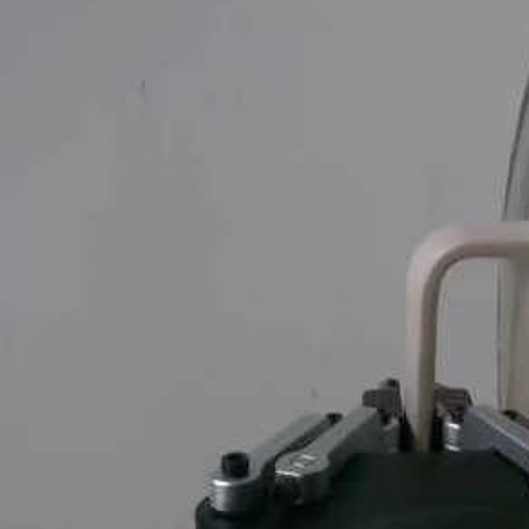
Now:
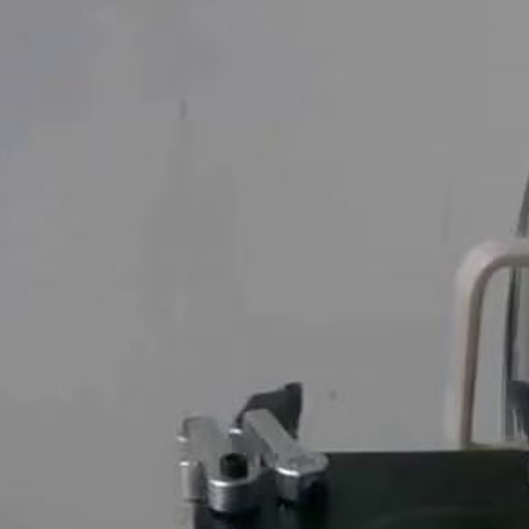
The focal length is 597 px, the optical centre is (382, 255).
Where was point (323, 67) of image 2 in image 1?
[311, 24]
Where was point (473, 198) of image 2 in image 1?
[477, 167]
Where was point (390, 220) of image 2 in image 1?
[387, 192]
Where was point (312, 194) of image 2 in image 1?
[301, 165]
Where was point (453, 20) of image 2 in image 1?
out of view
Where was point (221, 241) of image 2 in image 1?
[203, 218]
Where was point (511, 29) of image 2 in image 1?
out of view
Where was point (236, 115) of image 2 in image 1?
[216, 78]
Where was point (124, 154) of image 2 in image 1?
[94, 123]
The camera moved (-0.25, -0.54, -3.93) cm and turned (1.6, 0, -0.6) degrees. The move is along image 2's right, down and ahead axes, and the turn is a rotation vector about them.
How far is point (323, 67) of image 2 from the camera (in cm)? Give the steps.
In image 1: (311, 24)
Lens distortion: small
With the camera's turn undone = (311, 24) rotated by (-1.6, 0, 0.6) degrees = (314, 42)
Parallax in y = 42 - 67 = -25 px
Pixels from centre = 42 - 255 = -213 px
Depth = (focal length * move down - pixels from centre * move ahead) / parallax = (597 * (-0.54) - (-213) * (-3.93)) / (-25) = (-322.38 - 837.09) / (-25) = -1159.47 / (-25) = 46.4 cm
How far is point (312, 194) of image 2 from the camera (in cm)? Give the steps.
In image 1: (301, 165)
Lens distortion: small
With the camera's turn undone = (301, 165) rotated by (-1.6, 0, 0.6) degrees = (302, 181)
Parallax in y = 181 - 194 = -13 px
Pixels from centre = 181 - 255 = -74 px
Depth = (focal length * move down - pixels from centre * move ahead) / parallax = (597 * (-0.54) - (-74) * (-3.93)) / (-13) = (-322.38 - 290.82) / (-13) = -613.2 / (-13) = 47.2 cm
